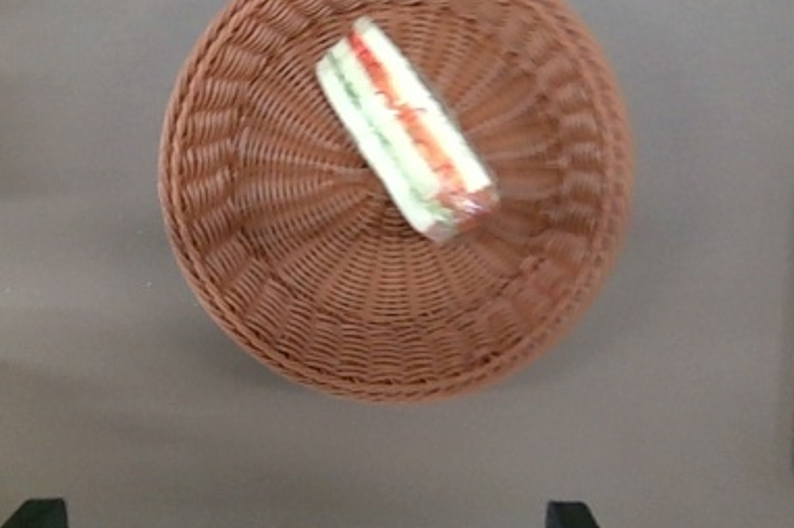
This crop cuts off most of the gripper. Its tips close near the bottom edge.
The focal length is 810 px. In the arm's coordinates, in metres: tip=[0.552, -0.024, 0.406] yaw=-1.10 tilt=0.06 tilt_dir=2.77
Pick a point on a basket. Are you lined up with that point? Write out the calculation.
Basket: pixel (265, 221)
Where the gripper would land: (377, 213)
Offset right in the image ≈ -0.078 m
Offset up in the image ≈ -0.005 m
Image right, in the arm's axes = (cos(yaw), sin(yaw)) = (cos(-1.10), sin(-1.10)) = (0.454, -0.891)
Image up, in the arm's axes = (-sin(yaw), cos(yaw)) = (0.891, 0.454)
Move = offset right × image right + offset up × image up = -0.078 × (0.454, -0.891) + (-0.005) × (0.891, 0.454) = (-0.040, 0.067) m
Target = tip + move = (0.552, -0.024) + (-0.040, 0.067) = (0.512, 0.043) m
Distance to move = √((-0.040)² + 0.067²) = 0.078 m
Lined up (within 0.02 m)? 0.078 ≥ 0.02, so no
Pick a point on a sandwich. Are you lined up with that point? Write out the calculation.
Sandwich: pixel (406, 129)
Where the gripper would land: (377, 213)
Offset right in the image ≈ 0.020 m
Offset up in the image ≈ 0.061 m
Image right, in the arm's axes = (cos(yaw), sin(yaw)) = (cos(-1.10), sin(-1.10)) = (0.454, -0.891)
Image up, in the arm's axes = (-sin(yaw), cos(yaw)) = (0.891, 0.454)
Move = offset right × image right + offset up × image up = 0.020 × (0.454, -0.891) + 0.061 × (0.891, 0.454) = (0.063, 0.010) m
Target = tip + move = (0.552, -0.024) + (0.063, 0.010) = (0.615, -0.014) m
Distance to move = √(0.063² + 0.010²) = 0.064 m
Lined up (within 0.02 m)? 0.064 ≥ 0.02, so no
